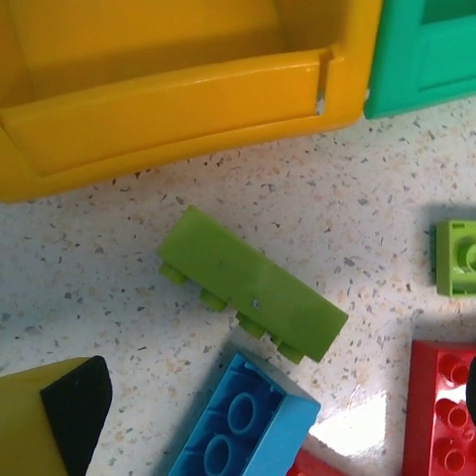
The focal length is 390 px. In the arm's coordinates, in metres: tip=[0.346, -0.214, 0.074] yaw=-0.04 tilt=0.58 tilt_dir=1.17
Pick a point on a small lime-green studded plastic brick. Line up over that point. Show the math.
Small lime-green studded plastic brick: at (252, 297)
Where the gripper would land: (255, 333)
Error right in the image ≈ -0.006 m
Error up in the image ≈ 0.017 m
Image right, in the arm's axes = (cos(yaw), sin(yaw)) = (cos(-0.04), sin(-0.04)) = (0.999, -0.040)
Image up, in the arm's axes = (-sin(yaw), cos(yaw)) = (0.040, 0.999)
Move = error right · image right + error up · image up = -0.006 · (0.999, -0.040) + 0.017 · (0.040, 0.999) = (-0.005, 0.017) m
New position = tip + move = (0.346, -0.214) + (-0.005, 0.017) = (0.341, -0.197) m
Distance to move = √((-0.005)² + 0.017²) = 0.018 m
Already lined up (within 0.02 m)? 0.018 < 0.02, so yes
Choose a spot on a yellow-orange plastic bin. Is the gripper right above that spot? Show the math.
Yellow-orange plastic bin: at (165, 109)
Where the gripper would land: (255, 333)
Error right in the image ≈ -0.032 m
Error up in the image ≈ 0.072 m
Image right, in the arm's axes = (cos(yaw), sin(yaw)) = (cos(-0.04), sin(-0.04)) = (0.999, -0.040)
Image up, in the arm's axes = (-sin(yaw), cos(yaw)) = (0.040, 0.999)
Move = error right · image right + error up · image up = -0.032 · (0.999, -0.040) + 0.072 · (0.040, 0.999) = (-0.029, 0.073) m
New position = tip + move = (0.346, -0.214) + (-0.029, 0.073) = (0.317, -0.141) m
Distance to move = √((-0.029)² + 0.073²) = 0.079 m
Lined up (within 0.02 m)? 0.079 ≥ 0.02, so no
